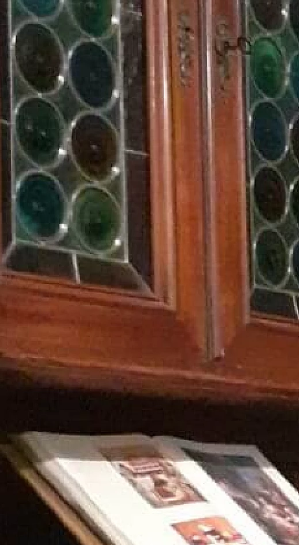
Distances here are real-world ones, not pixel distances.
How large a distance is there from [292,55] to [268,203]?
0.19 m

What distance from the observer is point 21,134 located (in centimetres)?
154

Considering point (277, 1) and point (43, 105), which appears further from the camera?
point (277, 1)

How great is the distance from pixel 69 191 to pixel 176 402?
0.45m

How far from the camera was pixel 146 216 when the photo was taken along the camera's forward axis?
1.68 metres

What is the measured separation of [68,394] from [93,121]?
12.5 inches

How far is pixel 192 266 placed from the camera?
5.60ft

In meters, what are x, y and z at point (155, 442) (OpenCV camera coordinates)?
(0.01, 0.18, 1.81)

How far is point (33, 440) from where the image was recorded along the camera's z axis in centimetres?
167

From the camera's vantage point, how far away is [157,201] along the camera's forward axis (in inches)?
66.1

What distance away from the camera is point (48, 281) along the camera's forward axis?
153 centimetres

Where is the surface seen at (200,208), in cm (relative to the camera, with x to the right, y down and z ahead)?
(5, -6, 172)

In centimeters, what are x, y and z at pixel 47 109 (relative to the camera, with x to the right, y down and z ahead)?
(-9, -15, 158)

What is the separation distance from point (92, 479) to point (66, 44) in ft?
1.37

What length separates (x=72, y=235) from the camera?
5.23ft

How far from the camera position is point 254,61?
1.87 meters

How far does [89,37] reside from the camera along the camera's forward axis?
1640mm

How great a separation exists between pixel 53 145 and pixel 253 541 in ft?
1.49

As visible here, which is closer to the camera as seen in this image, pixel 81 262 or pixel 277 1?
pixel 81 262

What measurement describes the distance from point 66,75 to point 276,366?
0.41 metres
